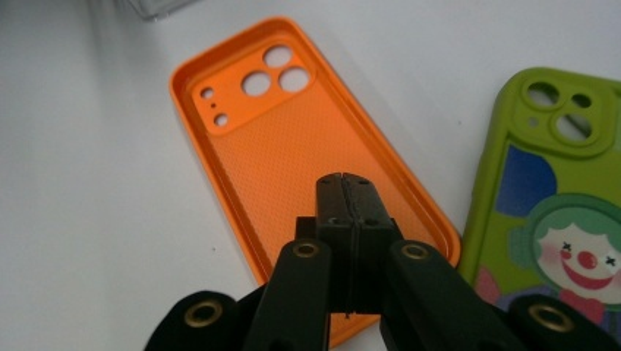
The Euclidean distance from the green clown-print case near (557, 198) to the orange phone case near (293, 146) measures 109 millimetres.
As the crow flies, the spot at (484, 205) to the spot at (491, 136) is 32 millimetres.
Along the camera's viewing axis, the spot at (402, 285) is 61 millimetres out.
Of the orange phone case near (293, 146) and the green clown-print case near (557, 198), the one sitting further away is the orange phone case.
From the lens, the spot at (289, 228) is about 139 millimetres away.
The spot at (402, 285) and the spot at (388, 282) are 9 millimetres apart.
